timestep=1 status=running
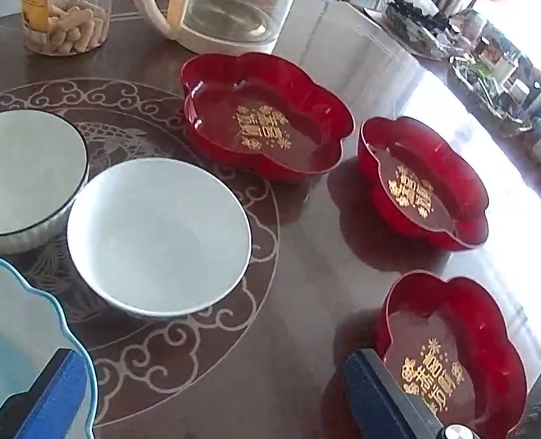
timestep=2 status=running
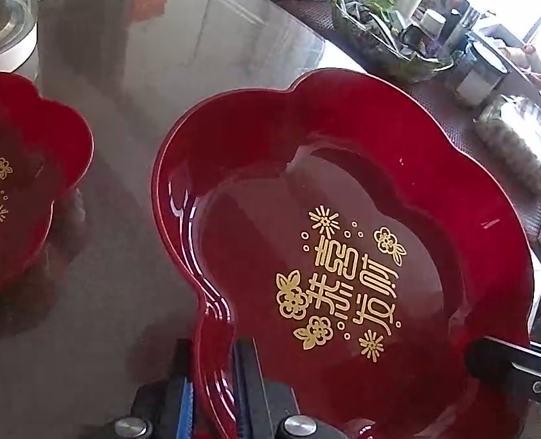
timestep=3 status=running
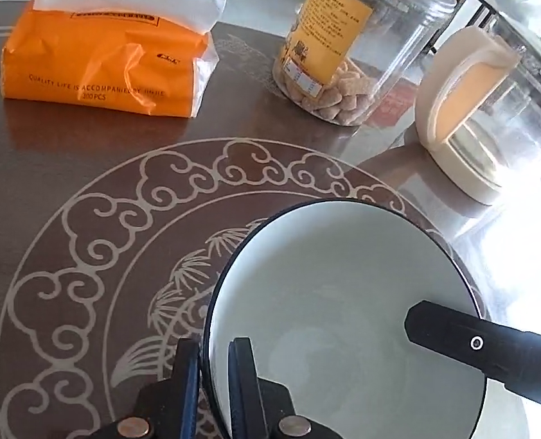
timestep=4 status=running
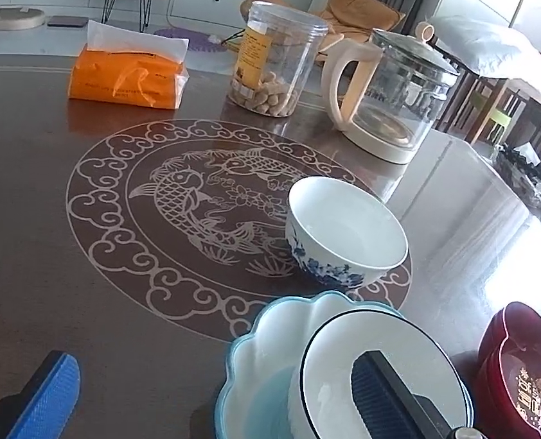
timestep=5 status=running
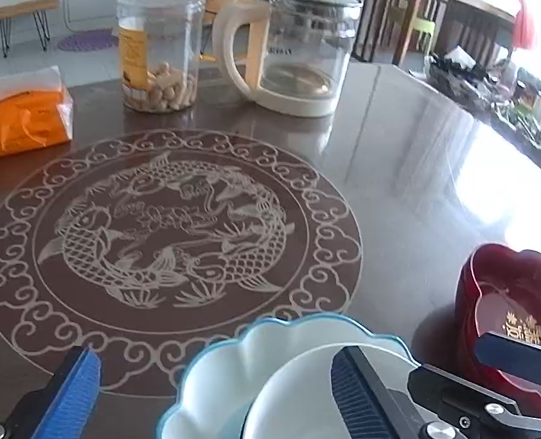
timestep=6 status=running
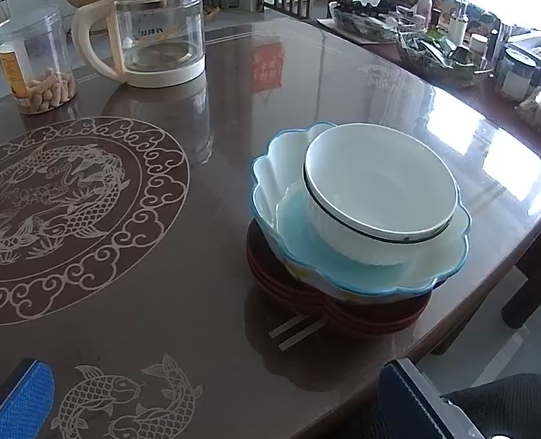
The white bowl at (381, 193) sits 30 cm from the camera.
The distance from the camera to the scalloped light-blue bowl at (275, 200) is 29 cm.
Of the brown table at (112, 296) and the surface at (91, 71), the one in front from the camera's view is the brown table at (112, 296).
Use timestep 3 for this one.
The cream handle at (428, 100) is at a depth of 35 cm.
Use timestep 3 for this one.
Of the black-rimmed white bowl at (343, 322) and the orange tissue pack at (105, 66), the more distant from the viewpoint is the orange tissue pack.
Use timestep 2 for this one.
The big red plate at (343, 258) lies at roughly 18 cm from the camera.
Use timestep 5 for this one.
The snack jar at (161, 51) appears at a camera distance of 46 cm.
